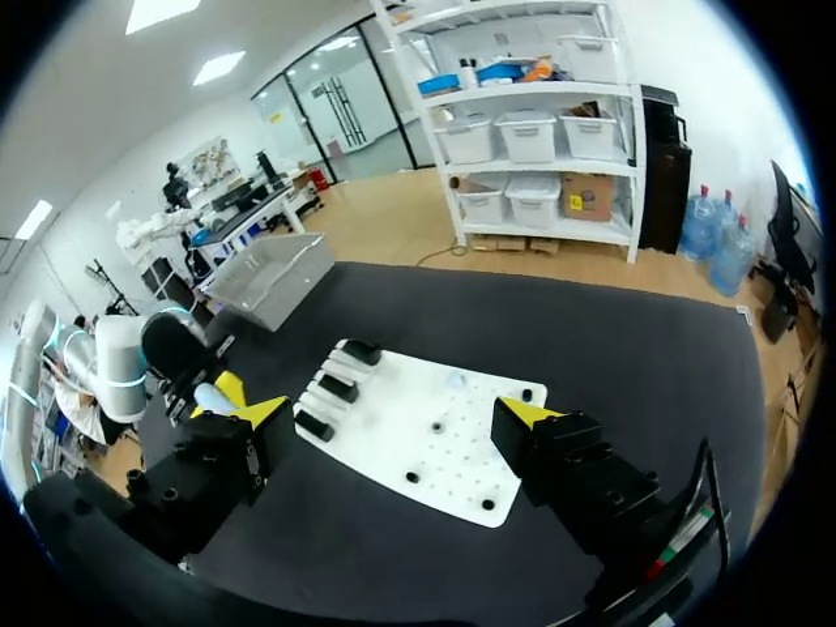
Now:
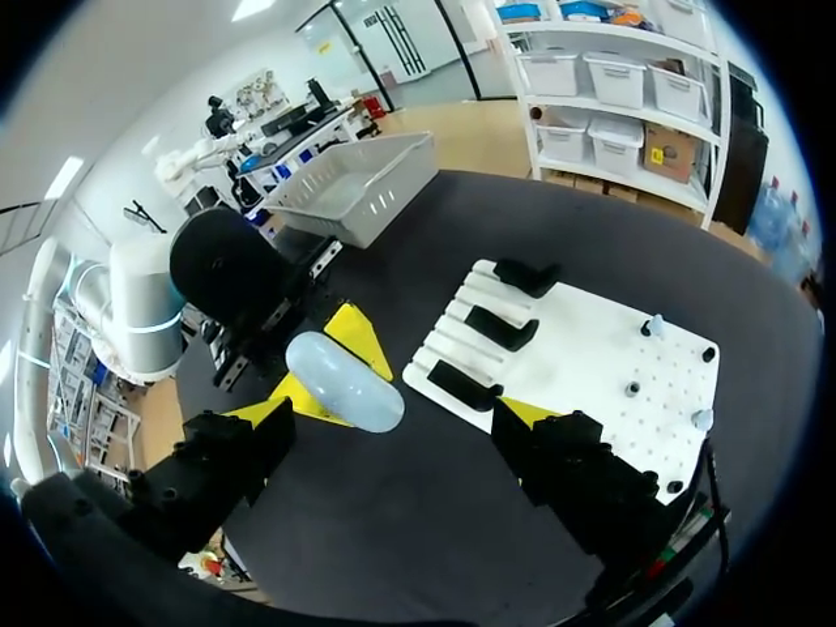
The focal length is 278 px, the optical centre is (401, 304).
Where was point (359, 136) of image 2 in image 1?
[300, 212]
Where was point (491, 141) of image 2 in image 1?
[422, 211]
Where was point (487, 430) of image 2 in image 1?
[333, 457]
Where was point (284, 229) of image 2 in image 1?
[221, 310]
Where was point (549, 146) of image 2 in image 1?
[470, 212]
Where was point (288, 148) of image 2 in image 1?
[233, 225]
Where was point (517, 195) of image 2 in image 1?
[390, 282]
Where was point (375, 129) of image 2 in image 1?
[318, 203]
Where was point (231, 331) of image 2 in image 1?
[175, 384]
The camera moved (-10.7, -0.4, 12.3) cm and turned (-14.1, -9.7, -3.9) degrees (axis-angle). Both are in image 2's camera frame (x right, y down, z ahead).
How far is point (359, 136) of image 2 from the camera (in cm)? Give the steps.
Same point in image 1: (300, 212)
Lens distortion: too large to triangulate
Estimated depth ≈ 318.3 cm
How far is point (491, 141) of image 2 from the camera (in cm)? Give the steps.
Same point in image 1: (422, 211)
Lens distortion: too large to triangulate
Estimated depth ≈ 195.9 cm
